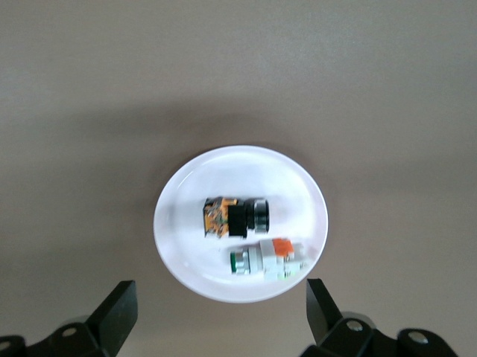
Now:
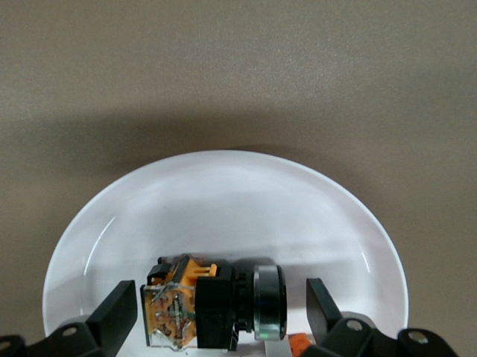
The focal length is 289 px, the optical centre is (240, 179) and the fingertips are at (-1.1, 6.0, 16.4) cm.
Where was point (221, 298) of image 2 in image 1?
[239, 213]
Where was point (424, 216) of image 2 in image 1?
[338, 176]
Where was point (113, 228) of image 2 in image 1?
[185, 183]
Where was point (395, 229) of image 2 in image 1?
[324, 182]
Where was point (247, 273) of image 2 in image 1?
[250, 203]
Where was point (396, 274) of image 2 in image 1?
[322, 204]
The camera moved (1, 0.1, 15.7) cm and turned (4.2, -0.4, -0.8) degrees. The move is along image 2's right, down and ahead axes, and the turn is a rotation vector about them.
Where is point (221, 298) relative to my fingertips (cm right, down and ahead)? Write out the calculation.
In image 1: (239, 213)
Lens distortion: small
Without the rotation = (239, 213) rotated by (-4.2, 0.4, 0.8) degrees = (240, 235)
Parallax in y = 235 - 298 = -63 px
Pixels from centre = 235 - 179 = 56 px
Depth = (focal length * move down - pixels from centre * move ahead) / parallax = (289 * 0.1 - 56 * 15.7) / (-63) = (28.9 - 879.2) / (-63) = -850.3 / (-63) = 13.5 cm
Right of the camera = (x - centre x) * depth / focal length = (221 - 240) * 13.5 / 289 = -0.9 cm
Down from the camera = (y - centre y) * depth / focal length = (298 - 179) * 13.5 / 289 = 5.6 cm
Offset = (right, down, depth) - fingertips = (-0.9, 5.6, 13.5) - (-1.1, 6.0, 16.4) = (0.2, -0.4, -2.9) cm
Is that point where the fingertips would close? maybe
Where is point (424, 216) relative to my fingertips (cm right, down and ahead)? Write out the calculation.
In image 1: (338, 176)
Lens distortion: small
Without the rotation = (338, 176) rotated by (-4.2, 0.4, 0.8) degrees = (340, 199)
Parallax in x = 340 - 424 = -84 px
Pixels from centre = 340 - 240 = 100 px
Depth = (focal length * move right - pixels from centre * move ahead) / parallax = (289 * 1 - 100 * 15.7) / (-84) = (289 - 1570) / (-84) = -1281 / (-84) = 15.2 cm
Right of the camera = (x - centre x) * depth / focal length = (424 - 240) * 15.2 / 289 = 9.7 cm
Down from the camera = (y - centre y) * depth / focal length = (216 - 179) * 15.2 / 289 = 1.9 cm
Offset = (right, down, depth) - fingertips = (9.7, 1.9, 15.2) - (-1.1, 6.0, 16.4) = (10.8, -4.1, -1.2) cm
Is that point where the fingertips would close? no
